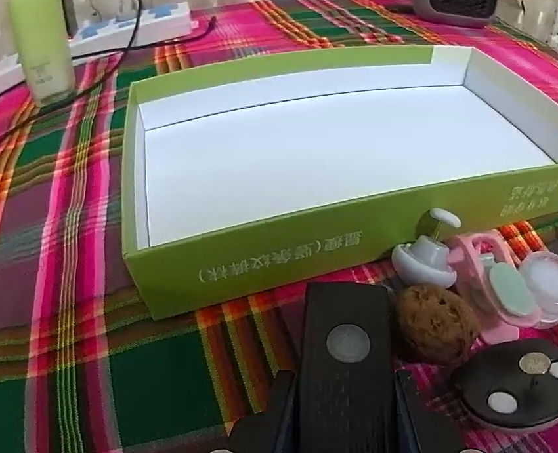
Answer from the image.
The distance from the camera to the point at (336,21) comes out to 41.4 cm.
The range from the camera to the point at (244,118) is 24.3 cm.
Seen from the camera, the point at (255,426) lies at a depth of 8.5 cm.
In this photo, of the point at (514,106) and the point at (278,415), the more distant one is the point at (514,106).
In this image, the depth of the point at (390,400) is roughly 9.7 cm.
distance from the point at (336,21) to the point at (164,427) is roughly 43.1 cm
